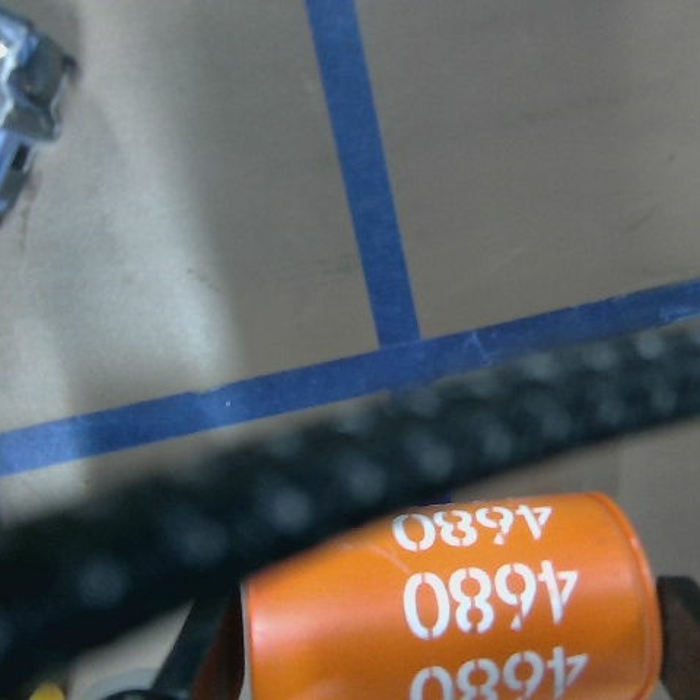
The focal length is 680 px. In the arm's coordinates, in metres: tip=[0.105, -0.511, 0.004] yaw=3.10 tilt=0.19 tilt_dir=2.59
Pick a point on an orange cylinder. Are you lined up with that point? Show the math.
Orange cylinder: at (524, 597)
Going straight down, the gripper lands at: (432, 571)
Gap right in the picture ≈ 0.007 m
Gap up in the picture ≈ 0.020 m, ignoring height (the point only appears below the landing spot because of the viewpoint)
Picture right, in the arm's axes = (cos(yaw), sin(yaw)) = (cos(3.10), sin(3.10)) = (-0.999, 0.042)
Picture up, in the arm's axes = (-sin(yaw), cos(yaw)) = (-0.042, -0.999)
Move = gap right · picture right + gap up · picture up = 0.007 · (-0.999, 0.042) + 0.020 · (-0.042, -0.999) = (-0.008, -0.020) m
New position = tip + move = (0.105, -0.511) + (-0.008, -0.020) = (0.097, -0.531) m
Length of the move = √((-0.008)² + (-0.020)²) = 0.022 m
Lined up (within 0.02 m)? 0.022 ≥ 0.02, so no
